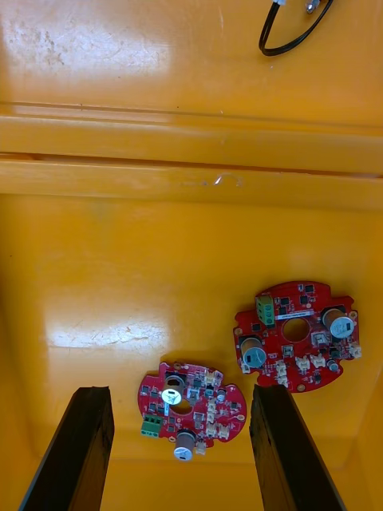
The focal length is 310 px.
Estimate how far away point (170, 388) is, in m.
0.23
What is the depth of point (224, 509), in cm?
27.7
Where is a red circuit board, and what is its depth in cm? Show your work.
Position in the image: (310, 302)
Edges: (235, 340), (358, 332)
Apparent span = √((358 − 235)² + (340 − 332)²) = 123 px
True span ≈ 9.1 cm
Distance = focal length × true span ÷ apparent span = 310 × 9.1 ÷ 123 = 22.9 cm
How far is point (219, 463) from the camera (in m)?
0.29
